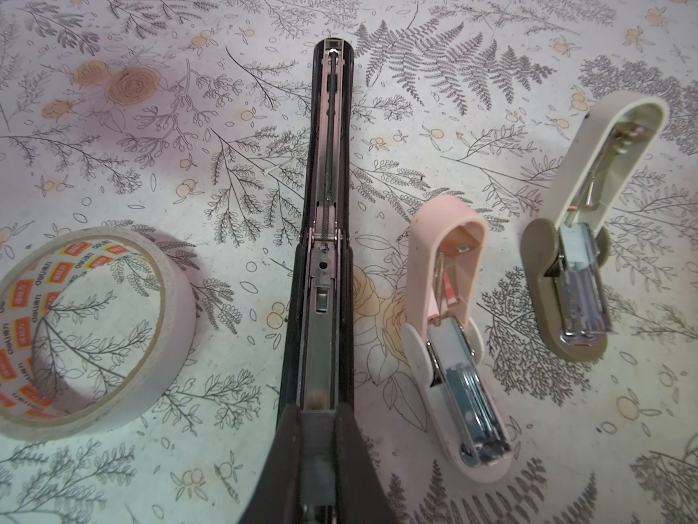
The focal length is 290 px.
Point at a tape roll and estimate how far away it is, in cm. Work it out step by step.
Location: (177, 326)
Opposite edges: (6, 273), (149, 408)
Size in pixels = √((149 - 6)² + (408 - 273)²) = 197 px
True size ≈ 9.3 cm
Distance = focal length × true size / size in pixels = 290 × 9.3 / 197 = 13.7 cm
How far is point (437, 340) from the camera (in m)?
0.127
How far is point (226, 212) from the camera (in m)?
0.181
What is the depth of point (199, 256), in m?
0.170
